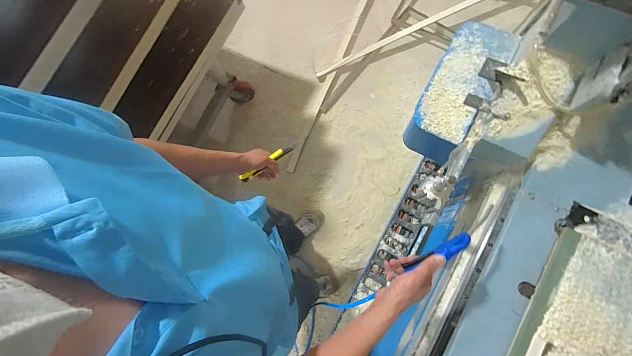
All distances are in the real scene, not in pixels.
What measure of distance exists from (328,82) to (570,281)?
4.658ft

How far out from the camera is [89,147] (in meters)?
0.252

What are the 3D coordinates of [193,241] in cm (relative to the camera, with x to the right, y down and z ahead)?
(-13.3, 6.9, 30.2)

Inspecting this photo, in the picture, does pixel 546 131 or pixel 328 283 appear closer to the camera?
pixel 546 131

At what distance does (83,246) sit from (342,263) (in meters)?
1.366

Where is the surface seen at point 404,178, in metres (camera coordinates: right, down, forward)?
(0.480, 0.004, 1.500)

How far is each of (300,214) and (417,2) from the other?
1.518 meters

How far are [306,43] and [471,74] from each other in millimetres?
1313

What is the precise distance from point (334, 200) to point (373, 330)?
3.581ft

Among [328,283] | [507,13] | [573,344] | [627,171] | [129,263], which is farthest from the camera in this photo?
[507,13]

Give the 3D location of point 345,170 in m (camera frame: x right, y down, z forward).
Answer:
(0.167, -0.045, 1.557)

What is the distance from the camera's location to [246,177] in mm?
780

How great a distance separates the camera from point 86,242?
181 mm

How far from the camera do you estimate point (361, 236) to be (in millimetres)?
1481

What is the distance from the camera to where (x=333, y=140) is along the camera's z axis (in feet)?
5.287

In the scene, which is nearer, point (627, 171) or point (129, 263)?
point (129, 263)

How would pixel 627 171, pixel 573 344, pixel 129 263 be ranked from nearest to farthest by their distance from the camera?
pixel 129 263
pixel 573 344
pixel 627 171

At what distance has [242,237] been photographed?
391 mm

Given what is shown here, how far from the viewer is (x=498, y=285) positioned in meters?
0.687

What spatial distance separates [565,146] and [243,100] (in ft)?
5.118

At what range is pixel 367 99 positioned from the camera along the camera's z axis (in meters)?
1.643

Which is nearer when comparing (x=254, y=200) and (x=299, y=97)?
(x=254, y=200)

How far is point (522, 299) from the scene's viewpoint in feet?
2.134
